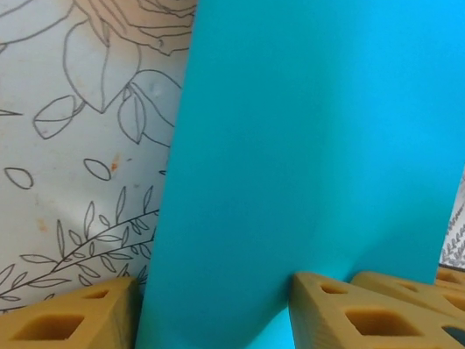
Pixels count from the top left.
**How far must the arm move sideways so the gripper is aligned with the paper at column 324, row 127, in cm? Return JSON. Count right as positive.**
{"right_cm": 2.7}

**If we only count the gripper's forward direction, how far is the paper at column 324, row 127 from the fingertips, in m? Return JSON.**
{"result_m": 0.010}

